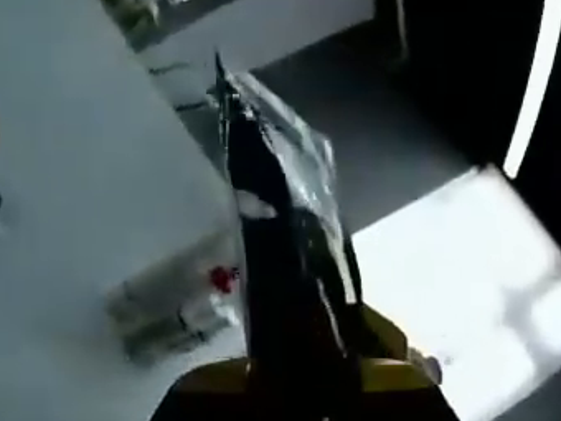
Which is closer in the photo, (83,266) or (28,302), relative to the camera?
(28,302)

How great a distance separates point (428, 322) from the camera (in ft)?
7.41

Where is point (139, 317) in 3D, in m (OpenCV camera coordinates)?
(-0.166, 0.125, 0.373)

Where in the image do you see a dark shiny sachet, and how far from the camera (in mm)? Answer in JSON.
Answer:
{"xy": [284, 217], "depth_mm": 103}

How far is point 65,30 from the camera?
20.96 inches

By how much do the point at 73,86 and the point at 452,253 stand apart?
263.5 centimetres

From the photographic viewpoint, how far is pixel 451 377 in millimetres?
2005

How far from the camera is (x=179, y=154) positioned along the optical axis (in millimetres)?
1042

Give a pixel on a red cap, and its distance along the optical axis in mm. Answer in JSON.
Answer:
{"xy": [221, 278], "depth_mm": 397}

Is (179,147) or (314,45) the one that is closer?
(179,147)

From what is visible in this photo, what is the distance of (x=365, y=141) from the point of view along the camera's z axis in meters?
3.08

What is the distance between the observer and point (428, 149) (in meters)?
2.91

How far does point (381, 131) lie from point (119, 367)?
3.12 meters

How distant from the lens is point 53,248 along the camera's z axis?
0.31 metres

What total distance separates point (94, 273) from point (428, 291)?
2455 mm

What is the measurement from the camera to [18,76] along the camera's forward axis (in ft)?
1.12

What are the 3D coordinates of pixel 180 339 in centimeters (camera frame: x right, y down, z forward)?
(-11.1, 14.2, 35.7)

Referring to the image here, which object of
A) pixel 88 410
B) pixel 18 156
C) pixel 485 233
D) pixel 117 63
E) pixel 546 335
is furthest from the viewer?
pixel 485 233

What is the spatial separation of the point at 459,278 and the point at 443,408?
2.65 m
